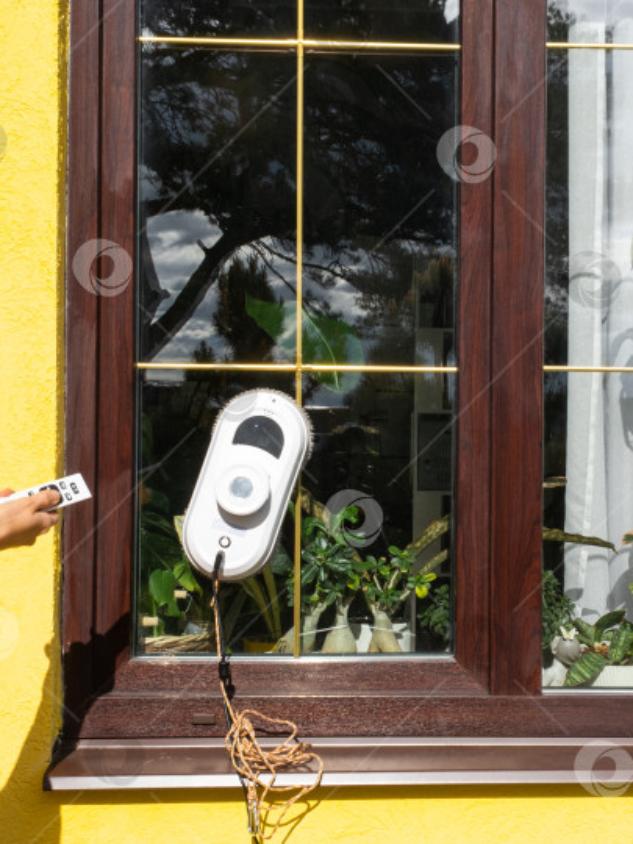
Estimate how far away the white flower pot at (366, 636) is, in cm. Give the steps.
Edge pixels: (356, 639), (415, 638)
Physical span ≈ 12.9 cm
Span in pixels = sqrt((415 - 356)^2 + (639 - 638)^2) = 59 px
Focal length ≈ 950 px
Depth = focal length * physical span / span in pixels = 950 * 12.9 / 59 = 207.7 cm
